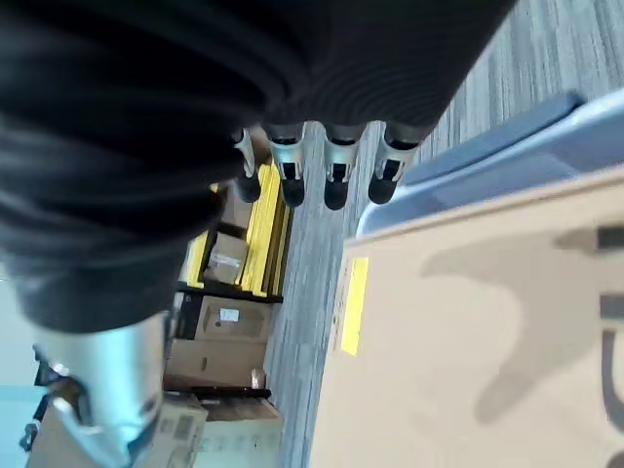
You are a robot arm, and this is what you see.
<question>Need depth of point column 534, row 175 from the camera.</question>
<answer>Roughly 258 mm</answer>
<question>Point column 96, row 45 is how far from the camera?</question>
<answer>Roughly 43 mm</answer>
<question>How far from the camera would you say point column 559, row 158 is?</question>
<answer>Roughly 238 mm</answer>
